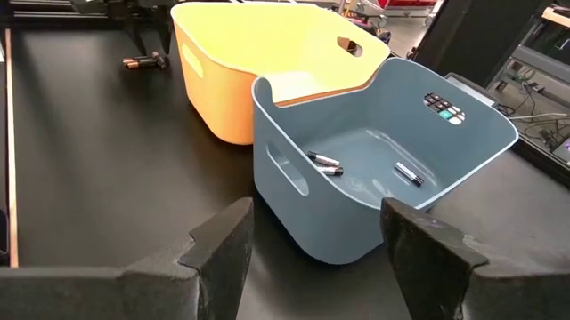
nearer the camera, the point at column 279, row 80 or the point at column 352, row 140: the point at column 352, row 140
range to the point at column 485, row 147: 34.1 centimetres
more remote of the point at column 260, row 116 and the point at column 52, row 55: the point at column 52, row 55
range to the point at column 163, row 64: 47.6 centimetres
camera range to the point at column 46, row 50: 44.5 centimetres
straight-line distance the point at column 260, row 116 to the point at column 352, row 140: 21.3 centimetres
